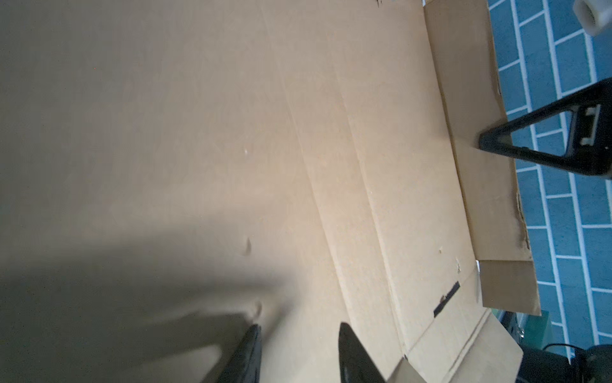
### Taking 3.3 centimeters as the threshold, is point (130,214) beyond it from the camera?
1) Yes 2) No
1) Yes

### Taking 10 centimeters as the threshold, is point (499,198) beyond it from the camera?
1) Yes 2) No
1) Yes

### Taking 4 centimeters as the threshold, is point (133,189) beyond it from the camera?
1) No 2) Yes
2) Yes

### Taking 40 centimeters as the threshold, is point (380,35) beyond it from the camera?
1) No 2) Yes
1) No

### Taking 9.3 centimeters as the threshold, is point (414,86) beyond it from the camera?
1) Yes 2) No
1) Yes

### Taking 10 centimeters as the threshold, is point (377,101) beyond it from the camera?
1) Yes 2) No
1) Yes

